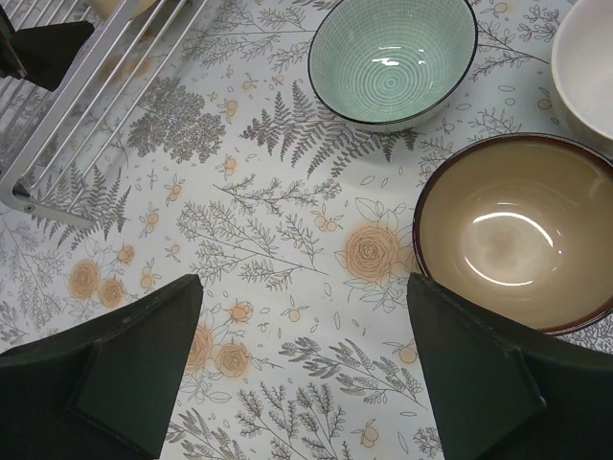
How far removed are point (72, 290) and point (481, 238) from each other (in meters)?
0.38

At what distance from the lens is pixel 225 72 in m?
0.37

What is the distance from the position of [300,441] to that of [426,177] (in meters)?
0.22

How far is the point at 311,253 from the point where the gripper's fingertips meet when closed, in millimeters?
151

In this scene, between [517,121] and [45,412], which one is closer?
[45,412]

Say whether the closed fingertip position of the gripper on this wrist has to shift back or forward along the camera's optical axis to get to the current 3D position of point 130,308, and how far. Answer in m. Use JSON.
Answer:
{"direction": "back", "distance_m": 0.046}

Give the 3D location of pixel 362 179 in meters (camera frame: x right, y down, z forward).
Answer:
(0.044, -0.043, 0.298)

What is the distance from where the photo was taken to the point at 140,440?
0.10m

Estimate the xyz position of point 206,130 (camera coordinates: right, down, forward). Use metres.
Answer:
(-0.097, -0.099, 0.361)

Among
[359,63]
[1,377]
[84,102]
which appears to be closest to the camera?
[1,377]

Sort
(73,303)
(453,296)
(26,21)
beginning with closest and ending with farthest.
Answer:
(453,296) → (73,303) → (26,21)

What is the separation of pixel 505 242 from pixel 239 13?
33.1 cm

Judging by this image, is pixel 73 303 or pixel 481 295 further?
pixel 73 303

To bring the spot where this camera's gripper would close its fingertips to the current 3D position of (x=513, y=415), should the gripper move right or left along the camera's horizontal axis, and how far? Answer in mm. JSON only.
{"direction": "right", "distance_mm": 41}

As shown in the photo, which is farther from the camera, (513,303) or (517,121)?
(517,121)

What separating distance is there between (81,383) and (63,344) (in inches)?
0.47

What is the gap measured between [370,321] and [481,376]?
0.19m

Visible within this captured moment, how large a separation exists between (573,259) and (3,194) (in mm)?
421

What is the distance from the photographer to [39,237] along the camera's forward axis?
1.342ft

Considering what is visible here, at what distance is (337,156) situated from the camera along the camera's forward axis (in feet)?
1.02

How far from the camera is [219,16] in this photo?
1.271 ft

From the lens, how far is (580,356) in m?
0.07

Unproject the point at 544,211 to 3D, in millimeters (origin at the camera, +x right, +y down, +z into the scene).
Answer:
(148, -14, 232)

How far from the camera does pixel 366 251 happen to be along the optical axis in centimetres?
28.6

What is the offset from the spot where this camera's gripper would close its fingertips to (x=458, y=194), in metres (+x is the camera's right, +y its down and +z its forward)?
(0.096, -0.044, 0.086)

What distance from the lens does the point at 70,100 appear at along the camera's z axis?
30.8cm

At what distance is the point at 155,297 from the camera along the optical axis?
0.11m
